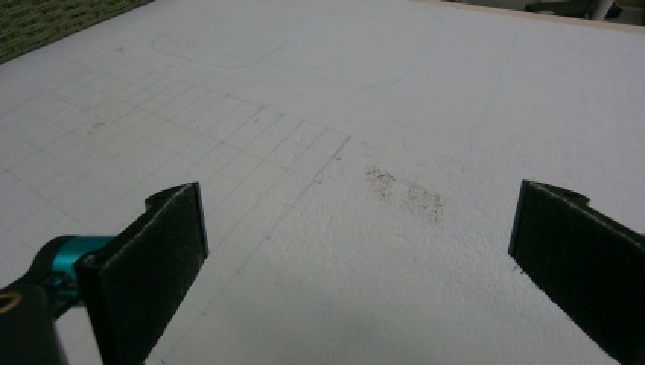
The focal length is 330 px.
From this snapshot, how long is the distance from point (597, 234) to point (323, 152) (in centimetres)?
16.7

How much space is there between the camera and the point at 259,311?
151mm

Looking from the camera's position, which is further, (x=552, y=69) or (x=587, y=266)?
(x=552, y=69)

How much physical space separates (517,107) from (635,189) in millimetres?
90

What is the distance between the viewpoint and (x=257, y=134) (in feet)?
0.785

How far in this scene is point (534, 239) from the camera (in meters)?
0.084

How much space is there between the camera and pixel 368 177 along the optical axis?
8.06 inches

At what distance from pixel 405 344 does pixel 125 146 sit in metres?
0.225

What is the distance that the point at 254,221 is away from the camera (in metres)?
0.187

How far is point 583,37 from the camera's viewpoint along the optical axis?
0.315 metres

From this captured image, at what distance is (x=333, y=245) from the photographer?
17.3 centimetres

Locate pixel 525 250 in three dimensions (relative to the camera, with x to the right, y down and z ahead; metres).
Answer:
(0.054, 0.018, 0.088)

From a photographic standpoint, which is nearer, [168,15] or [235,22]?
[235,22]

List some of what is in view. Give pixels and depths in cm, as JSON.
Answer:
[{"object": "white gridded mat", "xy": [320, 98], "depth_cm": 26.7}]

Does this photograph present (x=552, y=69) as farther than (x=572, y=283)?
Yes

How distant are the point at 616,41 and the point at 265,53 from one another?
329mm

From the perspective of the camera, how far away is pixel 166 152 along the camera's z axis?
0.761 feet

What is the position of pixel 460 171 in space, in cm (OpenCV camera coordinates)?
(8.5, -0.7, 20.4)
